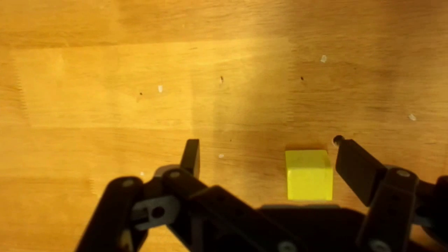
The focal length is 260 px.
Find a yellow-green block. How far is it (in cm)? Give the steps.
Position in the image: (308, 166)
Edge pixels: (309, 150), (310, 199)
Apparent size = √((310 − 309)² + (199 − 150)²) = 49 px
True size ≈ 4.0 cm
Distance from the camera = focal length × true size ÷ apparent size = 260 × 4.0 ÷ 49 = 21.2 cm
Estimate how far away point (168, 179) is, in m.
0.11
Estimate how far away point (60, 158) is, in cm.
26.8
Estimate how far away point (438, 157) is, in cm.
20.4
